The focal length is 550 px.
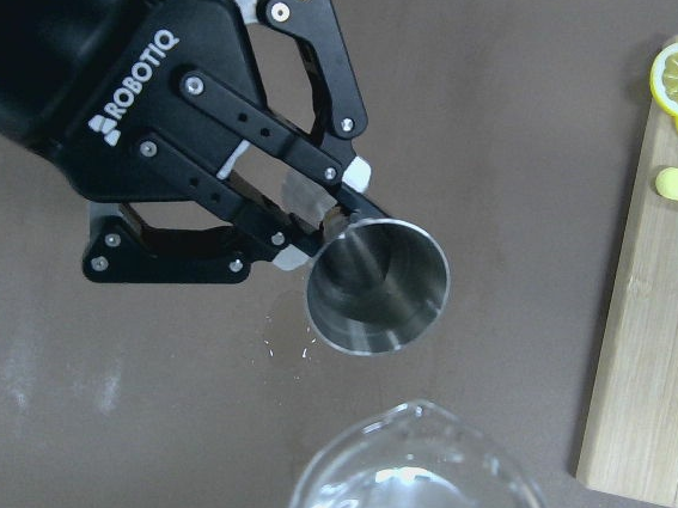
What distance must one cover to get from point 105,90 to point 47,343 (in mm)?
287

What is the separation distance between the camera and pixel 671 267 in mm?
382

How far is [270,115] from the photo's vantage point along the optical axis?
0.18 metres

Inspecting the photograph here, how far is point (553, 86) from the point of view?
404mm

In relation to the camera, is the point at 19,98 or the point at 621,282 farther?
the point at 621,282

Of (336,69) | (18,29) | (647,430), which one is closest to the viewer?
(18,29)

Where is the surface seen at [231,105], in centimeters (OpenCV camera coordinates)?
(-3.4, -4.7, 17.6)

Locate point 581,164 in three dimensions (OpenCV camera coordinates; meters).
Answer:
(0.179, -0.066, 0.401)

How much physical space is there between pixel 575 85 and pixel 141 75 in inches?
13.39

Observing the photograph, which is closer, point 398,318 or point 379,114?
point 398,318

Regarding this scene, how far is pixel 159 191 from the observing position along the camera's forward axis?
18.9 cm

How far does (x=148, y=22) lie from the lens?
6.34 inches

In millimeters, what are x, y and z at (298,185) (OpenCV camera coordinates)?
(-16, -27, 222)

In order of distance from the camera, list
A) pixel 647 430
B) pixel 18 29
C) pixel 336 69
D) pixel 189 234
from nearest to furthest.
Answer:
pixel 18 29 < pixel 336 69 < pixel 189 234 < pixel 647 430

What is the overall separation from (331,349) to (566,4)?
0.31 meters

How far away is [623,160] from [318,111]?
29.4cm

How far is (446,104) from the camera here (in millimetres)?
403

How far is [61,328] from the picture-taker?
1.299 ft

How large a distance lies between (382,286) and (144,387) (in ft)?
0.84

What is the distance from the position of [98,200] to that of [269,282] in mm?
216

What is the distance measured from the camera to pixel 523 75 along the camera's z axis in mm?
404

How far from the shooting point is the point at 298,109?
0.40 metres

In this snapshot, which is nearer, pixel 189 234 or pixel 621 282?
pixel 189 234
